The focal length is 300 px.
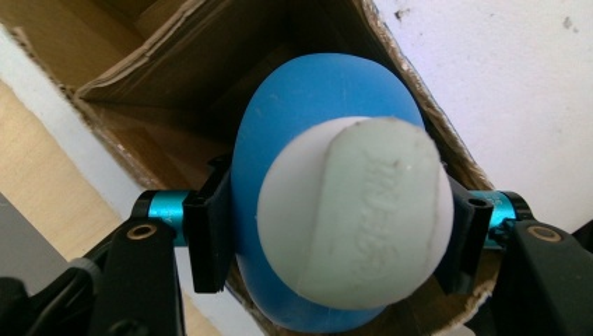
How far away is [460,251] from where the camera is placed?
0.08 meters

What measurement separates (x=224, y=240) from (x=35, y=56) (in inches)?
3.48

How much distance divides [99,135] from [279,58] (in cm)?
18.3

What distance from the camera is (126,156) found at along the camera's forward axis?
103 mm

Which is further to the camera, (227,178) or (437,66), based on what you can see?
(437,66)

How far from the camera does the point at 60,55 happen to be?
0.11 meters

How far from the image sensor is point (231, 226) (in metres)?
0.09

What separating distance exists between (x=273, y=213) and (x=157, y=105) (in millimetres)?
124

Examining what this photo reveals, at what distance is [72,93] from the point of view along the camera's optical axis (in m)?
0.10

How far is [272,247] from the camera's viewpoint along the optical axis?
68mm

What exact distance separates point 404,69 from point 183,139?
126 millimetres

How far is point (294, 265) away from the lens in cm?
6.5

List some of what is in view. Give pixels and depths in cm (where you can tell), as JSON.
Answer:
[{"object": "white cap", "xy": [354, 210], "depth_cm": 6.1}, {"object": "blue bottle", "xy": [315, 98]}, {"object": "box", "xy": [140, 84], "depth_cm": 12.0}]

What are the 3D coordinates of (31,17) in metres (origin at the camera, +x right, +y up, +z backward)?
(-0.099, 0.056, -0.113)

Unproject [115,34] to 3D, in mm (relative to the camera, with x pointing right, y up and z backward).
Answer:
(-115, 85, -191)

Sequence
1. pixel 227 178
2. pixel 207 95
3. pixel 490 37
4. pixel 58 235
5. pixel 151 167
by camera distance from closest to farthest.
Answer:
pixel 227 178 → pixel 151 167 → pixel 207 95 → pixel 490 37 → pixel 58 235

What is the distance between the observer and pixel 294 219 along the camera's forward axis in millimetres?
65

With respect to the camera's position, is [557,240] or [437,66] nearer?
[557,240]
